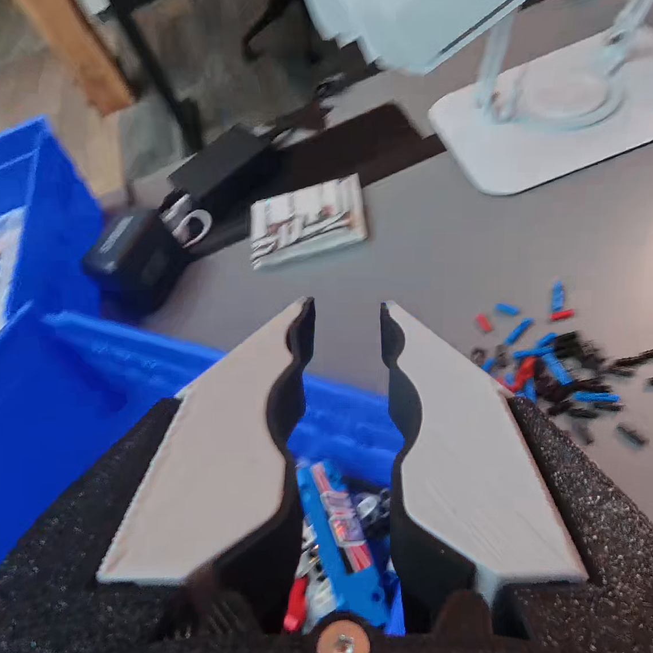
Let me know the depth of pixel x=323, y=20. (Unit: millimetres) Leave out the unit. 306
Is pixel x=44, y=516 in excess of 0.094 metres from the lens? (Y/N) N
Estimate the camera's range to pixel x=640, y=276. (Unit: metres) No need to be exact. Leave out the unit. 0.31
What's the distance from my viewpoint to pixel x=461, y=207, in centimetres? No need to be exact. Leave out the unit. 40
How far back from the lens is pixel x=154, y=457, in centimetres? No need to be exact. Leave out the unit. 8
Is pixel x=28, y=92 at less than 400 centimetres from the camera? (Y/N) Y
